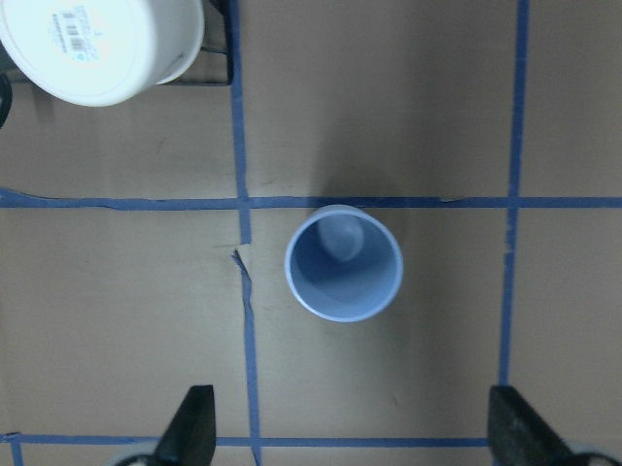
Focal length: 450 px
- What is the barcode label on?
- The barcode label is on the round white object in the top left corner.
- what is distance of the cup at column 344, row 263 to the camera
Roughly is fine. Tell me briefly.
- Somewhere near 39 centimetres.
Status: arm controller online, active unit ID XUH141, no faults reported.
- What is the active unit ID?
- XUH141
- How far off is the spot at pixel column 212, row 137 from whoever took this picture? Roughly is fine. Tell me briefly.
- The depth is 37 centimetres.
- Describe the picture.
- A wrist camera looks down past two dark gripper fingers at a pale blue cup on a surface marked with a grid of blue tape, with a round white object at the top left.
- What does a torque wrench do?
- A torque wrench tightens a bolt or nut to a set torque.
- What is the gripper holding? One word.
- Nothing
- distance from camera to the spot at pixel column 408, row 230? Roughly is fine. Answer in a sentence.
- The camera is 38 centimetres from the spot at pixel column 408, row 230.
